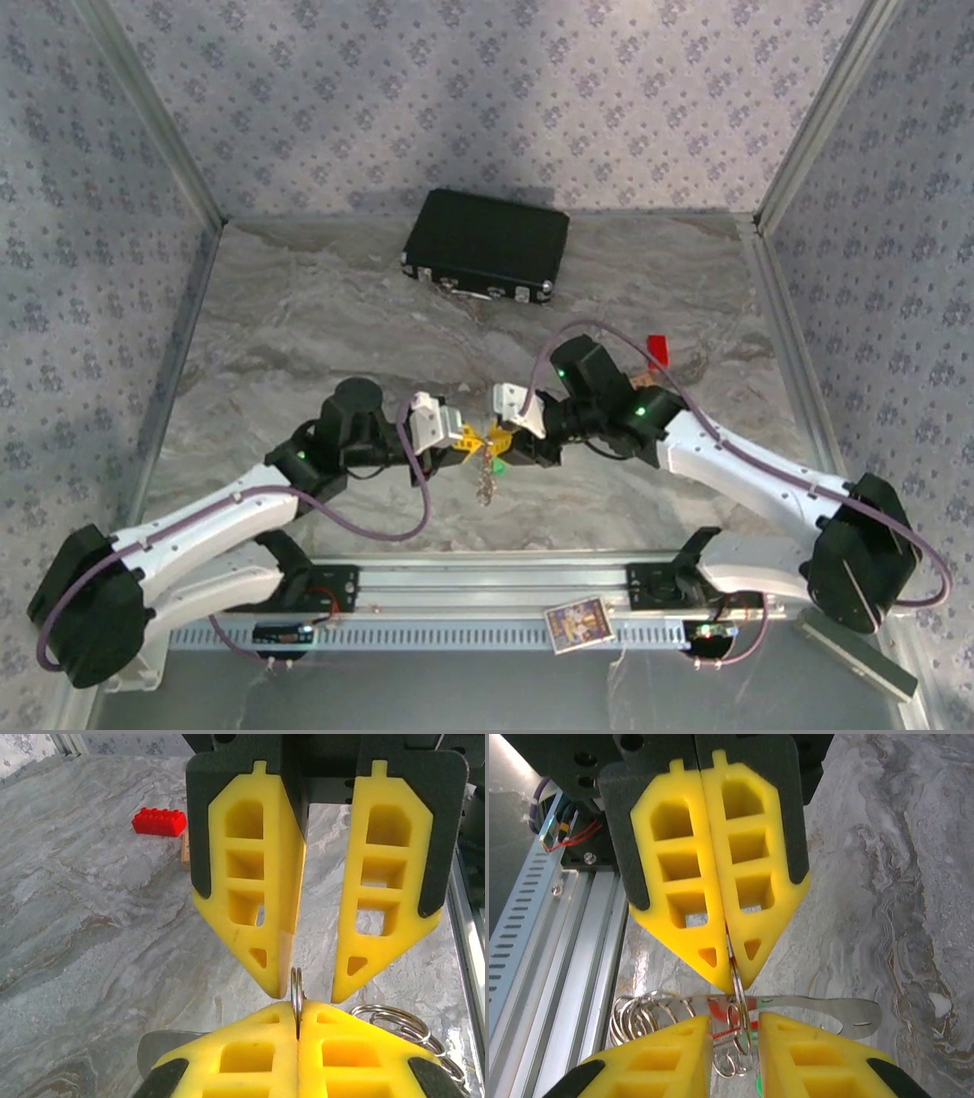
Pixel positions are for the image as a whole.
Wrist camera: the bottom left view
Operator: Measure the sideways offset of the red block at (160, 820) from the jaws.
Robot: Close to 17.4 centimetres to the left.
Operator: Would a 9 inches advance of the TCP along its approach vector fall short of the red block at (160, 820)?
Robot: Yes
